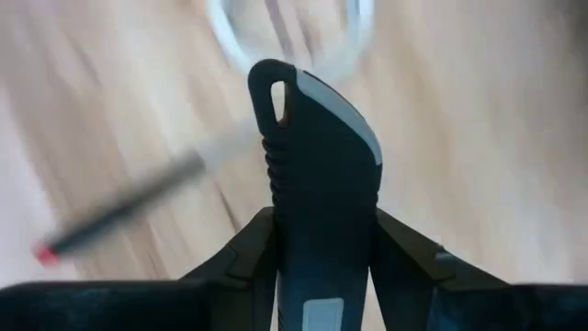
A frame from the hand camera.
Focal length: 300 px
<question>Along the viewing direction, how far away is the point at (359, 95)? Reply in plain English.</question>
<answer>The depth is 197 millimeters.</answer>
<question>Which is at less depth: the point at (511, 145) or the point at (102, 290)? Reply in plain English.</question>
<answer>Pretty sure it's the point at (102, 290).</answer>
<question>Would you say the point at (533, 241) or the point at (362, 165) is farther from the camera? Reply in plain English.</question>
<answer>That's the point at (533, 241).</answer>
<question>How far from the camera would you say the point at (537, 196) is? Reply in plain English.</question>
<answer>210 millimeters or so.</answer>
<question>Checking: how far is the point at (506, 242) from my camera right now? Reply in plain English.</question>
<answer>209 millimeters, roughly.</answer>
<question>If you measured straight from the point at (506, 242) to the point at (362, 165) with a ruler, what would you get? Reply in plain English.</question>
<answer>I'd say 190 millimeters.</answer>
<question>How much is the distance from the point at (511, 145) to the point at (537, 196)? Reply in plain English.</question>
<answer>Close to 42 millimeters.</answer>
